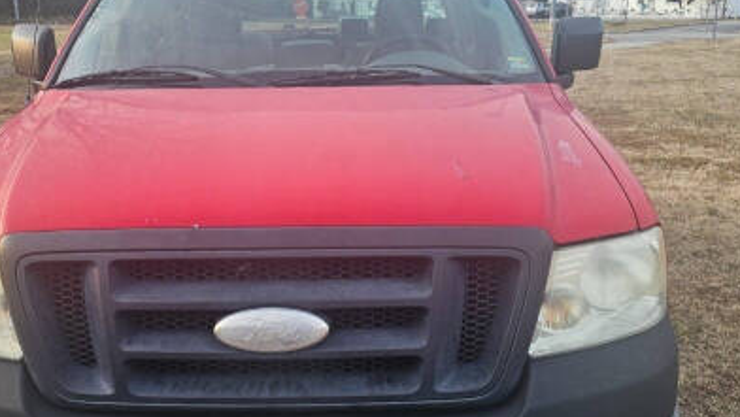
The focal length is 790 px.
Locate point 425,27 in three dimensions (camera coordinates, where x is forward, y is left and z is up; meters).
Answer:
(3.15, -0.22, 0.71)

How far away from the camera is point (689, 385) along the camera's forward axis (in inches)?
138

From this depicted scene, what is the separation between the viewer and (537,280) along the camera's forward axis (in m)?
1.74

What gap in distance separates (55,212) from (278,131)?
25.3 inches

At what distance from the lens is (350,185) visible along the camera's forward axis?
5.93 feet

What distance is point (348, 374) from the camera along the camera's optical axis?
176 cm

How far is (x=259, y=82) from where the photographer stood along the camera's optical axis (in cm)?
267

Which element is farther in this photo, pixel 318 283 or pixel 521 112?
pixel 521 112

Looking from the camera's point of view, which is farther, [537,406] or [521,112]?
[521,112]

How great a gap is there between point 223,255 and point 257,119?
0.67 meters

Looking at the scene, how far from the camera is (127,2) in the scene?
3.23 meters

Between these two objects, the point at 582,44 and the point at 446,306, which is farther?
the point at 582,44

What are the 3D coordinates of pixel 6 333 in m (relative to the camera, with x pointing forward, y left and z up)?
(1.73, 0.83, -0.28)

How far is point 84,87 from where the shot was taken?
8.95ft

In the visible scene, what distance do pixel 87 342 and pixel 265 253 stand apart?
46cm

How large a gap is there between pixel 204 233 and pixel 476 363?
2.20ft

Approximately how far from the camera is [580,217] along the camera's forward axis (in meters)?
1.86

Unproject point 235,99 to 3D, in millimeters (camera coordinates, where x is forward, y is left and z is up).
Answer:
(2457, 423, 341)

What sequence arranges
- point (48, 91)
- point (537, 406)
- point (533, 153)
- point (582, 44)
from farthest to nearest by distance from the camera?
point (582, 44) > point (48, 91) > point (533, 153) > point (537, 406)

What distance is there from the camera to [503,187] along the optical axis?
1.85 metres

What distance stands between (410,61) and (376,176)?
1154 mm

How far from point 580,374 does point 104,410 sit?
41.7 inches

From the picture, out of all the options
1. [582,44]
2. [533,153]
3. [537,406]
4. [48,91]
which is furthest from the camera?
[582,44]
